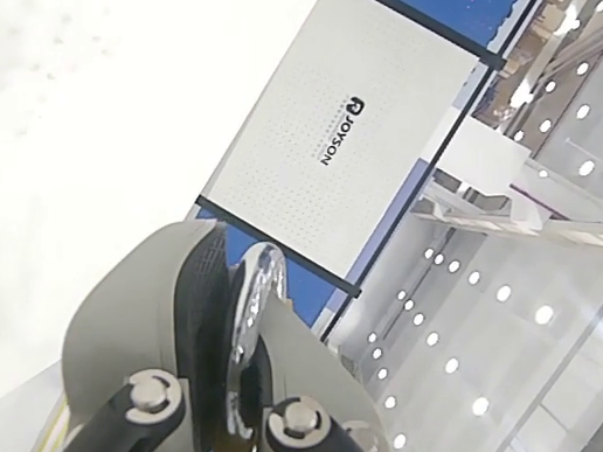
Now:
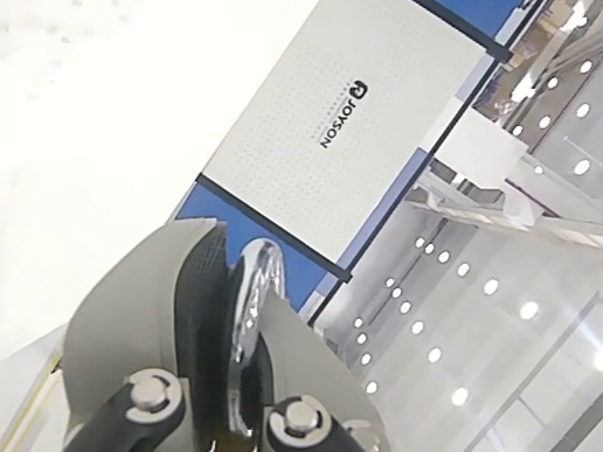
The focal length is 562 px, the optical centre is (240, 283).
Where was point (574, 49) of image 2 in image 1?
[569, 52]
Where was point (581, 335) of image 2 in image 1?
[599, 336]
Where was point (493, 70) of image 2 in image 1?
[489, 78]
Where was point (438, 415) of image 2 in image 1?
[460, 426]
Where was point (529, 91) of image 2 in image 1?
[528, 96]
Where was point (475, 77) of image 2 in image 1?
[470, 86]
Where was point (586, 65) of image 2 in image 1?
[582, 67]
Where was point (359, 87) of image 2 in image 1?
[355, 103]
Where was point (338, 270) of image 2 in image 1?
[347, 285]
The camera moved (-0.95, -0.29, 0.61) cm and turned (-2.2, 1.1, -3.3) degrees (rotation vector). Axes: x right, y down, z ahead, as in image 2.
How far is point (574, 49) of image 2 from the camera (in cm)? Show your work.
Same point in image 1: (569, 52)
Lens distortion: too large to triangulate
Depth: about 984.3 cm
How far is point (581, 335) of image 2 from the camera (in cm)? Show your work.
Same point in image 1: (599, 336)
Lens distortion: too large to triangulate
Depth: about 833.1 cm
